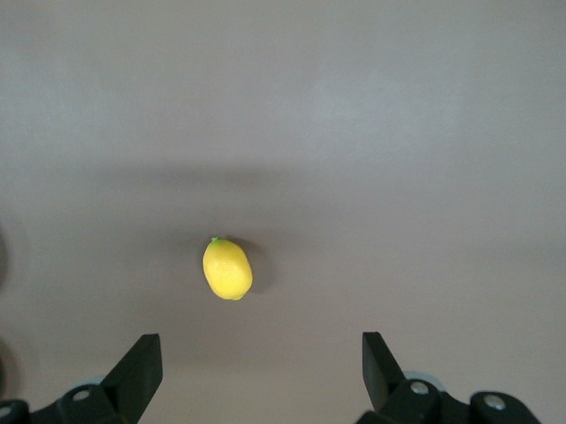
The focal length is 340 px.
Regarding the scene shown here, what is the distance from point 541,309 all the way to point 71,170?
72.3 centimetres

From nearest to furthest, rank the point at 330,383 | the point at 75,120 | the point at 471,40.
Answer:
the point at 471,40 < the point at 75,120 < the point at 330,383

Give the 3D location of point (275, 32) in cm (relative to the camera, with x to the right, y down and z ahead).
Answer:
(-1.3, -23.8, 44.5)

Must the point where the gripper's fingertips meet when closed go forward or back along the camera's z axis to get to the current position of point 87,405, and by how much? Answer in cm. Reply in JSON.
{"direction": "back", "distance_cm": 6.6}

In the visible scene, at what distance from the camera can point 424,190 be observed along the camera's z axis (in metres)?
0.477

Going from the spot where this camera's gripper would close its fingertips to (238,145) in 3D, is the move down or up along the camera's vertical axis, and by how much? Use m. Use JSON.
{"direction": "up", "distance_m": 0.155}

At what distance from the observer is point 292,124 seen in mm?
468

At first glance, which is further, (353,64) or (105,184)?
(105,184)

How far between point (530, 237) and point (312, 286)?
319mm

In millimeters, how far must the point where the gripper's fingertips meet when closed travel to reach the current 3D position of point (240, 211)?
342

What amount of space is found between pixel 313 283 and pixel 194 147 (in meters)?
0.264

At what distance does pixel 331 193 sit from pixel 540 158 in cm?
28.8

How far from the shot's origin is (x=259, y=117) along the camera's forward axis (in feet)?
1.535

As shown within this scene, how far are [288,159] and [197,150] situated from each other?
0.422 ft

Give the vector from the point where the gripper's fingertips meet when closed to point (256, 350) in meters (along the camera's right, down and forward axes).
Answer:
(-0.035, 0.157, 0.375)

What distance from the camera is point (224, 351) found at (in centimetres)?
54.2

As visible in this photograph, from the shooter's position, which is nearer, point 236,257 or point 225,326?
point 236,257

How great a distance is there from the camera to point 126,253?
20.32 inches

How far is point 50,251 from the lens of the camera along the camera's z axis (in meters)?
0.521

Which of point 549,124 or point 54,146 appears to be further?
point 54,146

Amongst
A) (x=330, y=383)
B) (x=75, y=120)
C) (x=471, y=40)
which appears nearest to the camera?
(x=471, y=40)

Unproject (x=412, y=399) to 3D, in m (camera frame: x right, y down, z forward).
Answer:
(0.037, 0.054, 0.099)

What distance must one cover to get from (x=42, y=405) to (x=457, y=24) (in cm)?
86.2

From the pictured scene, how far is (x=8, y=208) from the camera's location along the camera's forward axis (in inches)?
20.08

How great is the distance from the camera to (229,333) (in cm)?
53.5

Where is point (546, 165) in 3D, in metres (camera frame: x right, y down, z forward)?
(0.356, -0.065, 0.463)

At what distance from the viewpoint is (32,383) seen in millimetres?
569
